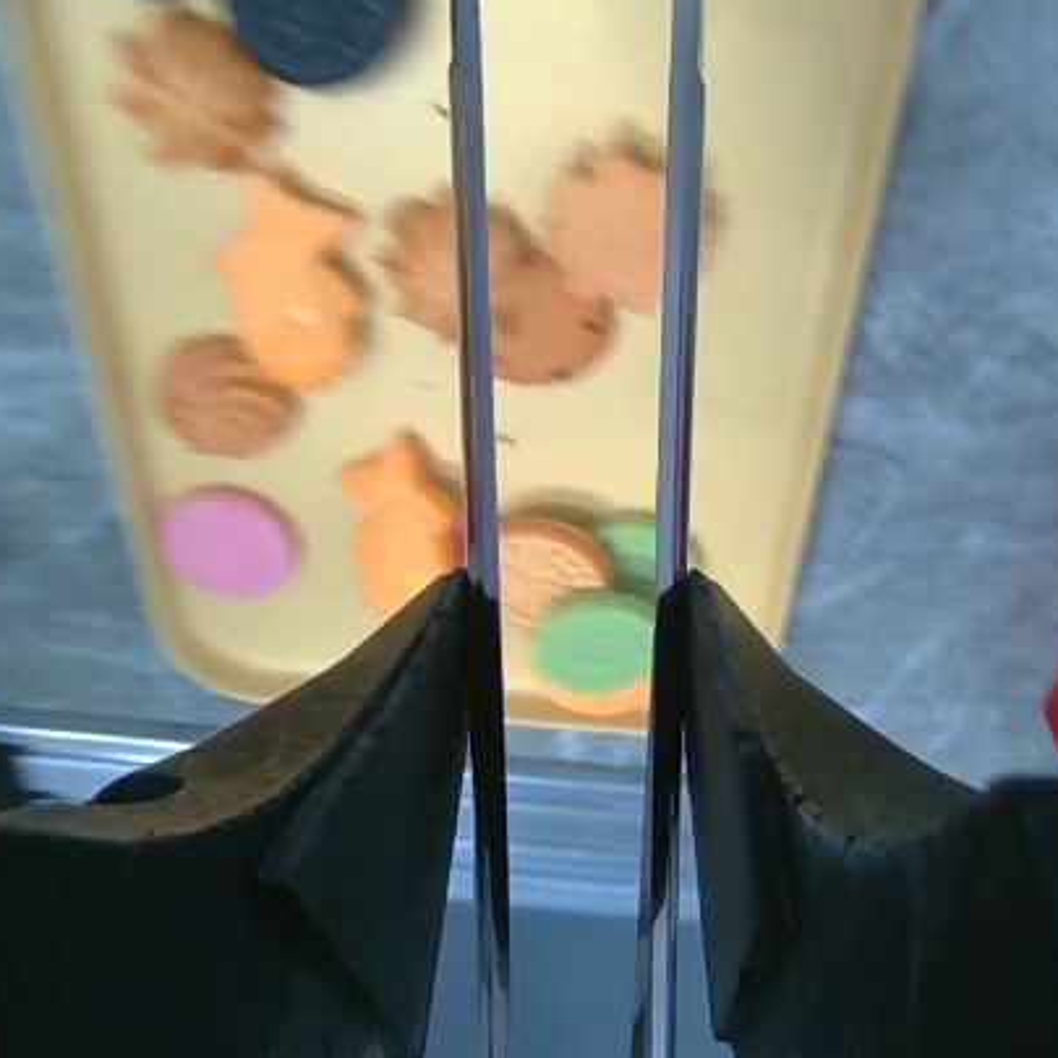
Question: Suppose a gust pushed the orange flower cookie located at (411,518) leftward in the camera's view. Would that bring it nearer to the orange-brown cookie located at (218,400) side to side?
(A) yes
(B) no
Answer: (A)

Question: Which way would a fan aimed from the orange-brown cookie located at (218,400) at the orange flower cookie located at (411,518) push the air, right or left as seen by the camera?
(A) left
(B) right
Answer: (B)

